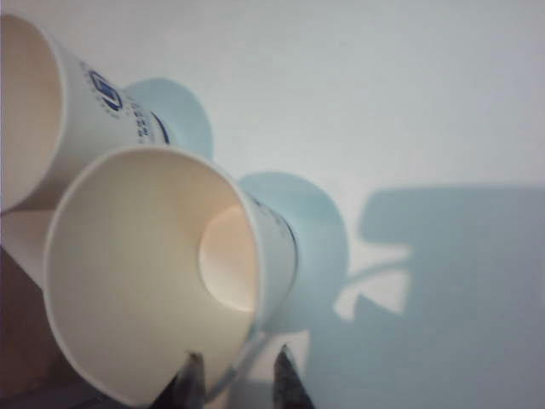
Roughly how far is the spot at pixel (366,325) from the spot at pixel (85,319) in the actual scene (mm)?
It comes to 117 mm.

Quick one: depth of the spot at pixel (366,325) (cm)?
Roughly 17.8 cm.

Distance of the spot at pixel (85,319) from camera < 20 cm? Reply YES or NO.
YES.

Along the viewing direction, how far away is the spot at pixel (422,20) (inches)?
It's about 7.2 in away.

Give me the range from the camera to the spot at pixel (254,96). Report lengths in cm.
The camera is 20.4 cm from the spot at pixel (254,96).

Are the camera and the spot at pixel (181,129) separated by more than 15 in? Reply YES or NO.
NO.

